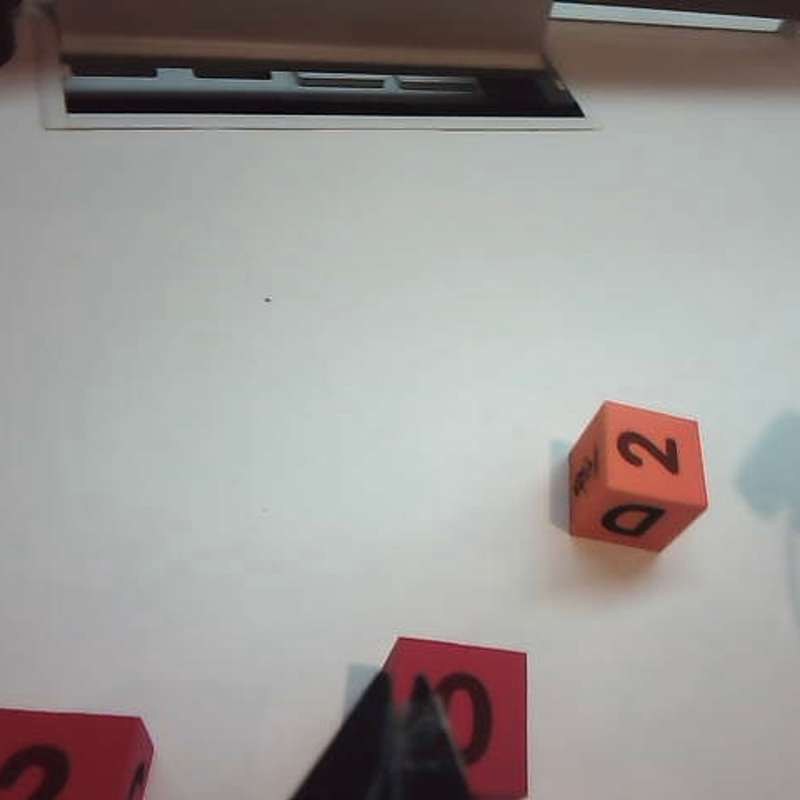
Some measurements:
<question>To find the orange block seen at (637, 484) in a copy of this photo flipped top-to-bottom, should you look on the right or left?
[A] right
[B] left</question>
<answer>A</answer>
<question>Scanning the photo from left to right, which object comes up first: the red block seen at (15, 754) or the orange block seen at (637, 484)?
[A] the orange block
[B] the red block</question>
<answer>B</answer>
